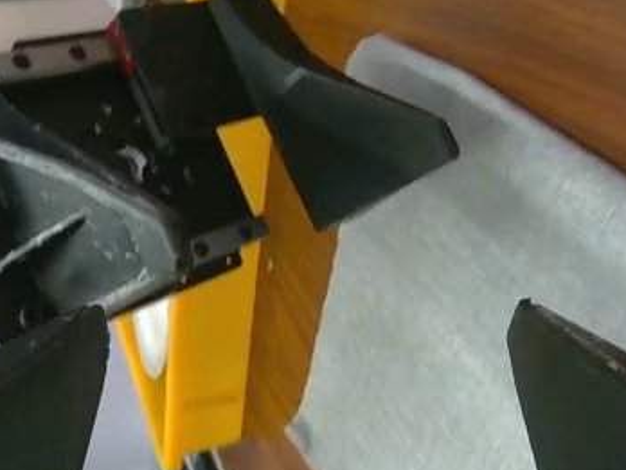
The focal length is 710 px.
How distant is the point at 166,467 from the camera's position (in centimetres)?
51.2

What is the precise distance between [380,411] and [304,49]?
174 mm

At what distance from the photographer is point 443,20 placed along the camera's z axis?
0.276 m

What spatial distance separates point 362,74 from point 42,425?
25.0 centimetres

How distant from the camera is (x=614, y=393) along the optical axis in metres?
0.099

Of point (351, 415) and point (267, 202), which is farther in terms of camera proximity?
point (267, 202)

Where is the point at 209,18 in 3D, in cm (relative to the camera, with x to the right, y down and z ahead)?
(-3.9, -8.1, 26.6)

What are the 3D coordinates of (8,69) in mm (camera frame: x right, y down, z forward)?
(-97, -53, 224)

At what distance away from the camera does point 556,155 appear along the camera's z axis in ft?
0.726

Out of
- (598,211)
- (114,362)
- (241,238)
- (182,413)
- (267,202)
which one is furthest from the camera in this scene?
(114,362)

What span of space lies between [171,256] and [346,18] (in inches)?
9.46

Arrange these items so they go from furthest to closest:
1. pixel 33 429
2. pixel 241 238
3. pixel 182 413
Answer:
pixel 182 413 > pixel 241 238 > pixel 33 429

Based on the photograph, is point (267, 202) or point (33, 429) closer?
point (33, 429)

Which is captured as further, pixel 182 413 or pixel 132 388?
pixel 132 388

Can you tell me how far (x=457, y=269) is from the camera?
0.274 meters

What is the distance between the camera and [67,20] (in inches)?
9.73

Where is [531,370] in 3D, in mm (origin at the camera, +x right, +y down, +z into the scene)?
(43, 26, 138)

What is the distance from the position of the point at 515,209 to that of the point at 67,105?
0.515 feet

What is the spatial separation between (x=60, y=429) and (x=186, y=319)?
0.352m

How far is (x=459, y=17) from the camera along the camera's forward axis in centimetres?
26.7

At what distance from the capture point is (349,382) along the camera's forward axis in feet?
1.190

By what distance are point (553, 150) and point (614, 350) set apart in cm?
12.1

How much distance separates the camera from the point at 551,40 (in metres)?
0.223
